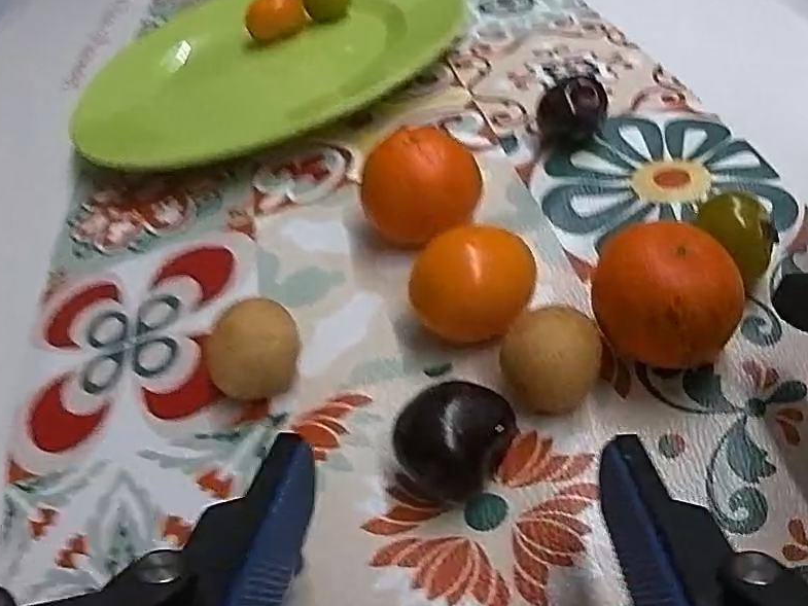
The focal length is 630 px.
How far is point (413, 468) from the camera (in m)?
0.138
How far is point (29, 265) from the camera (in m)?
0.237
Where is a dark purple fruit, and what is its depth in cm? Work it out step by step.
Pixel: (454, 433)
Edges: (416, 493), (481, 386)
Size in the image = sqrt((481 - 416)^2 + (493 - 386)^2) = 125 px
True size ≈ 2.9 cm
Distance = focal length * true size / size in the image = 630 * 2.9 / 125 = 14.6 cm
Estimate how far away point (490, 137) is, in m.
0.248
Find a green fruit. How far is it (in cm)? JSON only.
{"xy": [734, 220], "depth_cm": 16.8}
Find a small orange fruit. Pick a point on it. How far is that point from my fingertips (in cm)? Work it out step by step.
Where the fingertips would meet: pixel (455, 450), depth ≈ 13.1 cm
Small orange fruit: pixel (471, 280), depth ≈ 16.5 cm
Ahead = object depth - fingertip depth = 16.5 - 13.1 = 3.4 cm
Right of the fingertips ≈ 0.4 cm
Down from the fingertips ≈ -3.6 cm
Straight-line distance = sqrt(ahead^2 + right^2 + down^2) = sqrt(3.4^2 + 0.4^2 + (-3.6)^2) = 5.0 cm
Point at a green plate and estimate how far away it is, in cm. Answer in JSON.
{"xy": [191, 95], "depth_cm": 30.6}
